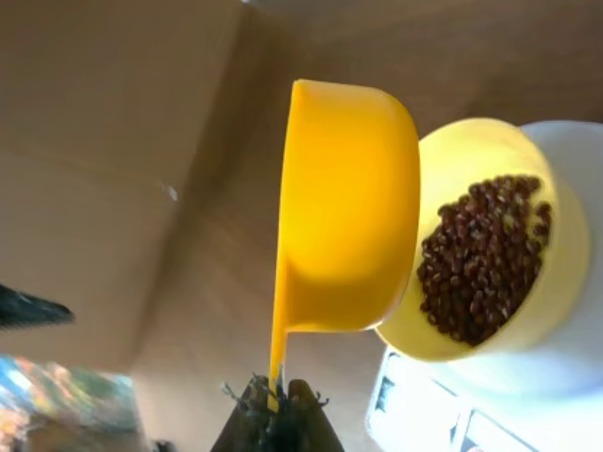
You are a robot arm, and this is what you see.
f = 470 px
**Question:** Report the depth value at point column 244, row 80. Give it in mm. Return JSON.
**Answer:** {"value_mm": 830}

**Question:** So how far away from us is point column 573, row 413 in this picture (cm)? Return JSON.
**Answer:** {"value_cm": 21.5}

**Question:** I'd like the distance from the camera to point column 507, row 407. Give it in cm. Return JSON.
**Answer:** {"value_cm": 24.2}

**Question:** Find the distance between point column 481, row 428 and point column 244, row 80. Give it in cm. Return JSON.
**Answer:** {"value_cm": 71.0}

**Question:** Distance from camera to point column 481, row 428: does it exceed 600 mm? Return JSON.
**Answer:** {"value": false}

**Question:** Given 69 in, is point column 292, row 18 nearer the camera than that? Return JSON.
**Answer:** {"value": true}

